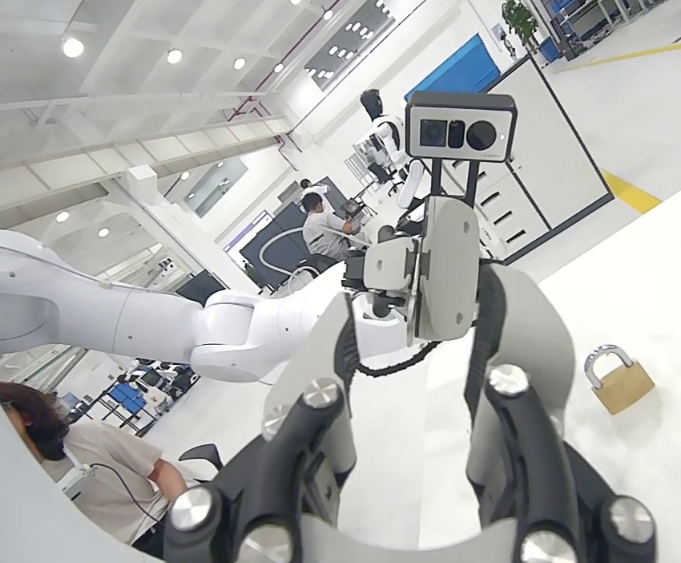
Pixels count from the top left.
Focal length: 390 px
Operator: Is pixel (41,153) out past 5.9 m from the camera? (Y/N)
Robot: N
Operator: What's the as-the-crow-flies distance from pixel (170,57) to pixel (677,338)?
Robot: approximately 5.53 m
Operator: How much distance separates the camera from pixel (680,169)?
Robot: approximately 1.65 m
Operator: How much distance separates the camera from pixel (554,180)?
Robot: approximately 1.91 m
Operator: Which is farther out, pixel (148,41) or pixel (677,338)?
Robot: pixel (148,41)
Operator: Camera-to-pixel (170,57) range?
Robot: approximately 4.61 m
